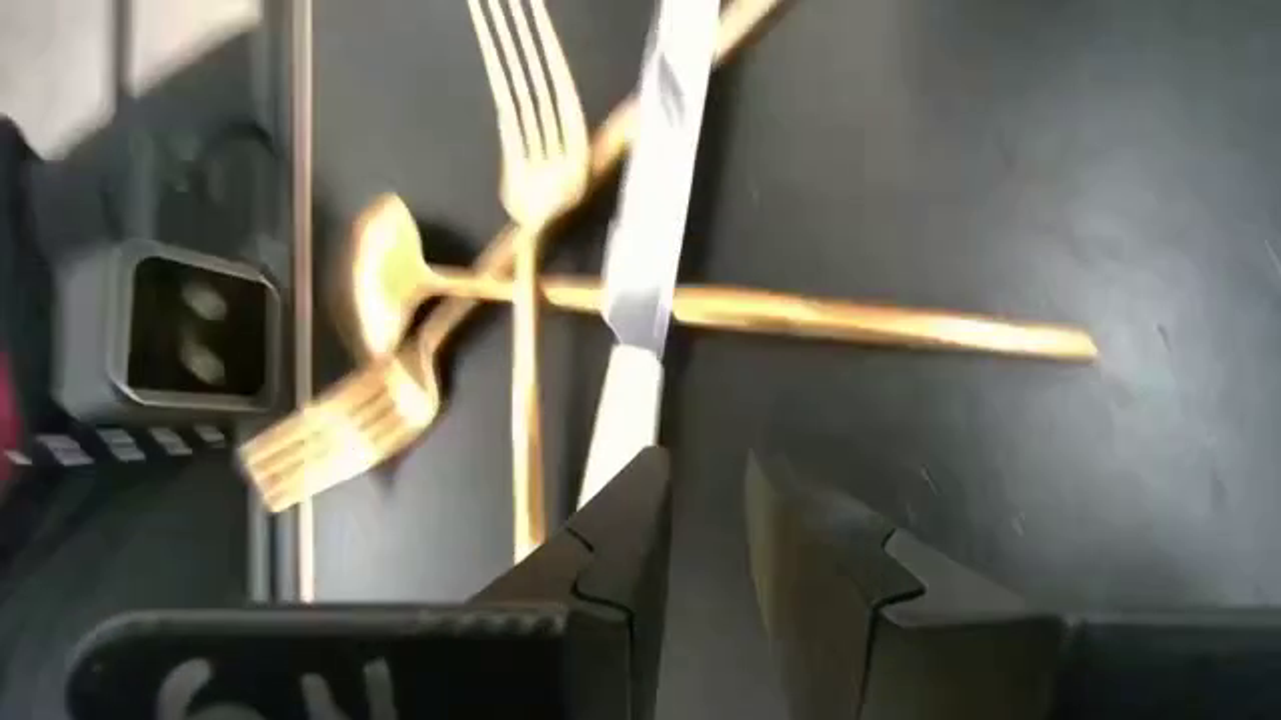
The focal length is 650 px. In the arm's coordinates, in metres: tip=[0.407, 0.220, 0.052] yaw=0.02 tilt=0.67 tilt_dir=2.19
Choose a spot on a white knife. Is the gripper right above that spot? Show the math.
White knife: pixel (651, 221)
Where the gripper would land: (773, 475)
Gap right in the picture ~ -0.016 m
Gap up in the picture ~ 0.050 m
Picture right, in the arm's axes = (cos(yaw), sin(yaw)) = (cos(0.02), sin(0.02)) = (1.000, 0.020)
Picture up, in the arm's axes = (-sin(yaw), cos(yaw)) = (-0.020, 1.000)
Move = gap right * picture right + gap up * picture up = -0.016 * (1.000, 0.020) + 0.050 * (-0.020, 1.000) = (-0.017, 0.050) m
New position = tip + move = (0.407, 0.220) + (-0.017, 0.050) = (0.390, 0.270) m
Length of the move = sqrt((-0.017)**2 + 0.050**2) = 0.053 m
Lined up (within 0.02 m)? 0.053 >= 0.02, so no
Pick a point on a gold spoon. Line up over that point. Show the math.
Gold spoon: pixel (401, 261)
Where the gripper would land: (773, 475)
Gap right in the picture ~ -0.091 m
Gap up in the picture ~ 0.054 m
Picture right, in the arm's axes = (cos(yaw), sin(yaw)) = (cos(0.02), sin(0.02)) = (1.000, 0.020)
Picture up, in the arm's axes = (-sin(yaw), cos(yaw)) = (-0.020, 1.000)
Move = gap right * picture right + gap up * picture up = -0.091 * (1.000, 0.020) + 0.054 * (-0.020, 1.000) = (-0.092, 0.052) m
New position = tip + move = (0.407, 0.220) + (-0.092, 0.052) = (0.315, 0.272) m
Length of the move = sqrt((-0.092)**2 + 0.052**2) = 0.106 m
Lined up to begin with (within 0.02 m)? 0.106 >= 0.02, so no
